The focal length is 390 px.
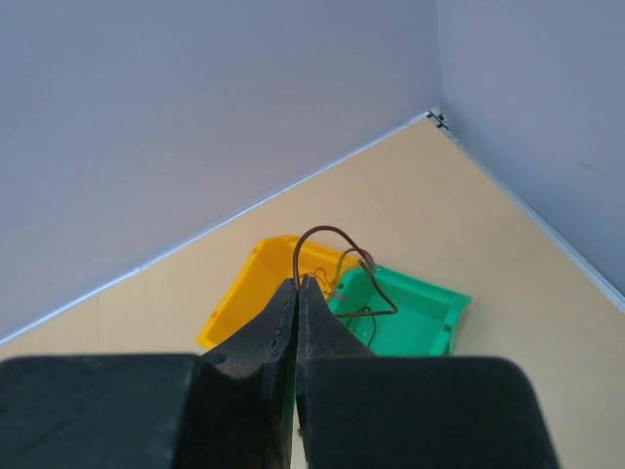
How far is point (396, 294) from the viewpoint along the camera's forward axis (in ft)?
1.426

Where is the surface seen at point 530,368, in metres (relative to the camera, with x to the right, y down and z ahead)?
(0.214, 0.130, 0.378)

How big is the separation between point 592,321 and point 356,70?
399 millimetres

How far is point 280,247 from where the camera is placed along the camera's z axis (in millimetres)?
486

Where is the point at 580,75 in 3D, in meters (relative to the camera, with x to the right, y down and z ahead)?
(0.234, -0.142, 0.335)

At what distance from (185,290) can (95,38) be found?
1.093 ft

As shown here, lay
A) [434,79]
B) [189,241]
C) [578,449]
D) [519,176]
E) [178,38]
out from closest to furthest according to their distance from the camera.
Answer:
[578,449], [178,38], [519,176], [434,79], [189,241]

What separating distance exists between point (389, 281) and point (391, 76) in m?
0.296

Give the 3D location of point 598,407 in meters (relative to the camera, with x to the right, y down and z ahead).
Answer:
(0.257, 0.154, 0.345)

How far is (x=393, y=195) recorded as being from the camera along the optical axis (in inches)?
21.22

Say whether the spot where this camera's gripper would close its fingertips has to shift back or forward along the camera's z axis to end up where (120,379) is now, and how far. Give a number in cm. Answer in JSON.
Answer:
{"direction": "back", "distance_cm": 11.6}

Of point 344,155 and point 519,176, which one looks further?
point 344,155

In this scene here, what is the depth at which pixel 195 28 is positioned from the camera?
0.402 meters

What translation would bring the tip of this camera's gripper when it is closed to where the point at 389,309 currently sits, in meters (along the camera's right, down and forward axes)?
(0.092, 0.064, 0.301)

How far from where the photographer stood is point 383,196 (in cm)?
54.3

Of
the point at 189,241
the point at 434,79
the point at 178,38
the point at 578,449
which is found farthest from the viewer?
the point at 189,241

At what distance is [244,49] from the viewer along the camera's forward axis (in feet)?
1.433

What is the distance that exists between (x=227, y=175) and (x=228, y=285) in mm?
158

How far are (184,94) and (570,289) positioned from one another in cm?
48.1

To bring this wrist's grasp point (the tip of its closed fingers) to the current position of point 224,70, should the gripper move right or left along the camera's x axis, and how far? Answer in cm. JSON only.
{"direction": "left", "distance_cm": 10.0}

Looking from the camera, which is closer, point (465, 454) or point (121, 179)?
point (465, 454)

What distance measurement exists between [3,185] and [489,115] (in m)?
0.602

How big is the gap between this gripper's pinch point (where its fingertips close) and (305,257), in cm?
34.0

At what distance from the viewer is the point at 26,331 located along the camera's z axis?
2.028 ft

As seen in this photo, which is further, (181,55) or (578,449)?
(181,55)

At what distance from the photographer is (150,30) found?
1.273 feet

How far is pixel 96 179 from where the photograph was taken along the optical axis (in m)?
0.486
